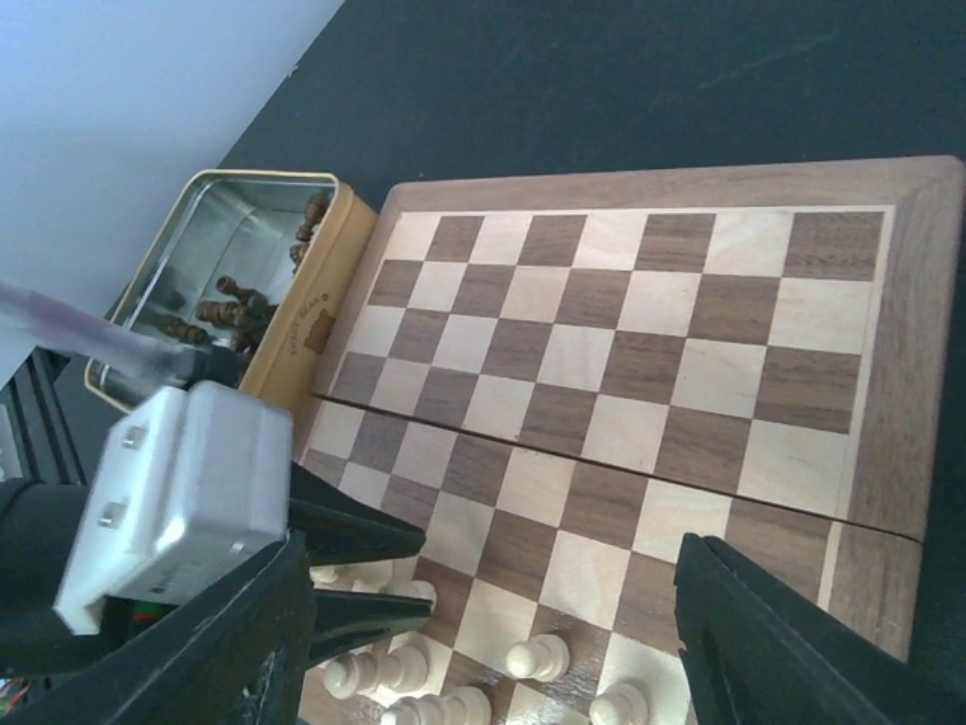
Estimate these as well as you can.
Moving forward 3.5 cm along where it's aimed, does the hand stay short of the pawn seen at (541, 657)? yes
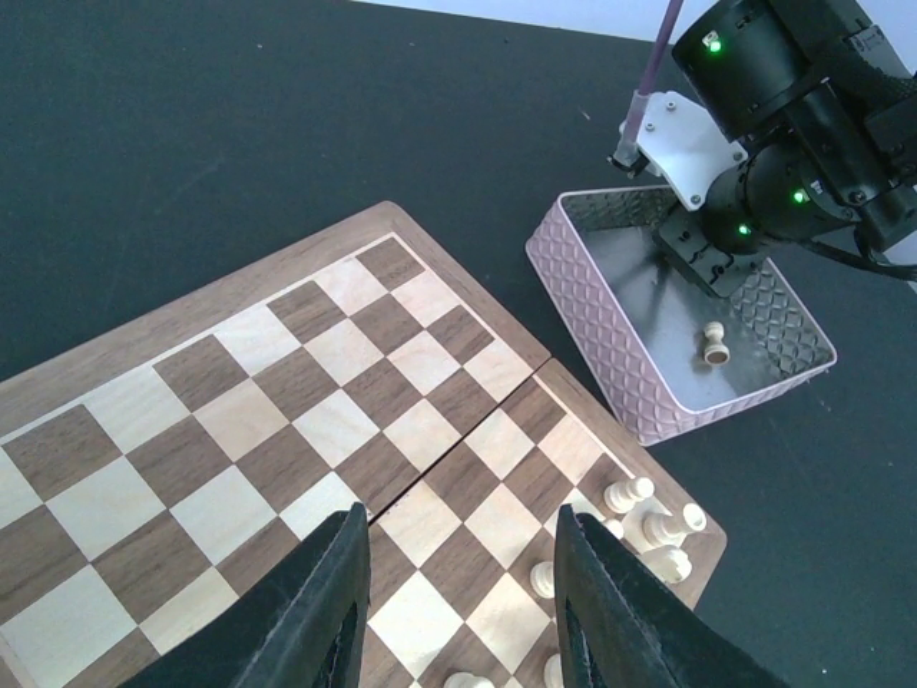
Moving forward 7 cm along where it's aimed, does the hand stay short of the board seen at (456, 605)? yes
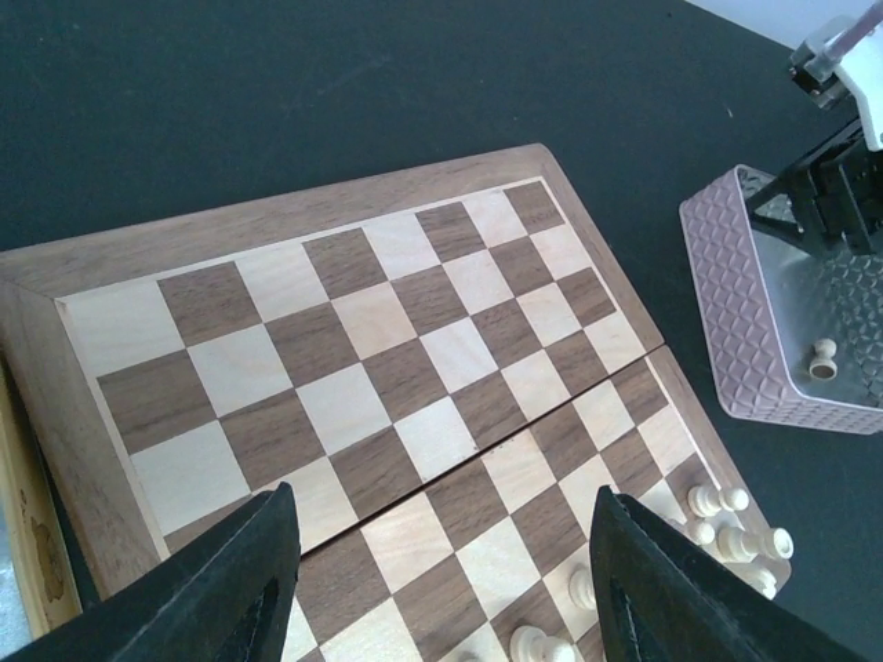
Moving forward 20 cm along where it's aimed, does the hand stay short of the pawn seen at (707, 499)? no
